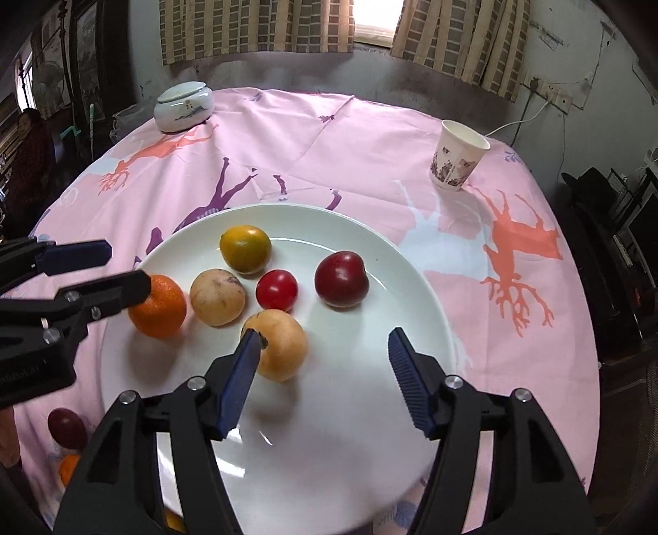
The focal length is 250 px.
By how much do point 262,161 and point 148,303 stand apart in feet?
0.83

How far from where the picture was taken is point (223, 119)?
1.332 ft

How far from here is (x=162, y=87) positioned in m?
0.90

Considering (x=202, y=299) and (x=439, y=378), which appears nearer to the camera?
(x=439, y=378)

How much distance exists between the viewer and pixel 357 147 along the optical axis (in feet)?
1.16

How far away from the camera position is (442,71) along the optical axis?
56.5cm

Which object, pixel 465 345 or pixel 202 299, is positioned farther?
pixel 465 345

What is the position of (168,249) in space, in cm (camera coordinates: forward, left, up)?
(18.7, 13.5, 1.7)

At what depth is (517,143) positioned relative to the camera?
28.14 inches

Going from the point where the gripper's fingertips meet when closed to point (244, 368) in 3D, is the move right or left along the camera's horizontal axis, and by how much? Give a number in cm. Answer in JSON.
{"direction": "left", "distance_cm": 3.4}

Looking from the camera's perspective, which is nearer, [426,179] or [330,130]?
[426,179]

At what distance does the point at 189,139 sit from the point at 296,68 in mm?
755

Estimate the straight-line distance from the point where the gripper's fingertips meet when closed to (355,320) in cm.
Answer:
6.3

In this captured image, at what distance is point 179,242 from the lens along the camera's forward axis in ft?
0.63

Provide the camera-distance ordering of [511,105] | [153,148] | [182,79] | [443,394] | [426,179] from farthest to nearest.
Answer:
1. [182,79]
2. [511,105]
3. [153,148]
4. [426,179]
5. [443,394]

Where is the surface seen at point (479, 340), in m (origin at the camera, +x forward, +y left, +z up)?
(0.184, -0.133, -0.062)

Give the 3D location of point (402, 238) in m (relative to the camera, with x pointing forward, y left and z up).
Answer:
(0.244, -0.077, 0.031)

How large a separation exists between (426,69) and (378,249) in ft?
3.04

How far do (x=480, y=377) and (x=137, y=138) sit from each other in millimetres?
689

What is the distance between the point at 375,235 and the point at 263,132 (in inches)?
11.75

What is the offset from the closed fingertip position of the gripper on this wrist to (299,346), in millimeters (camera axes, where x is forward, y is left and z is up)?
(13, 17, -8)

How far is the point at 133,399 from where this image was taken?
58 millimetres

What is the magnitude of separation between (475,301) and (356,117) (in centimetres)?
38.8

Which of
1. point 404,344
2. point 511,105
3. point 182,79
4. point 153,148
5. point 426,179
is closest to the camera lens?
point 404,344

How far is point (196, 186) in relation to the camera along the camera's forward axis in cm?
28.4

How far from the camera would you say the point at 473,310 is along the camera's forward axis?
0.655ft

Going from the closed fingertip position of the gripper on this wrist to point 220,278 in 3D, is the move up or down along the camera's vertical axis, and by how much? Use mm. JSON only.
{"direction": "up", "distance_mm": 30}
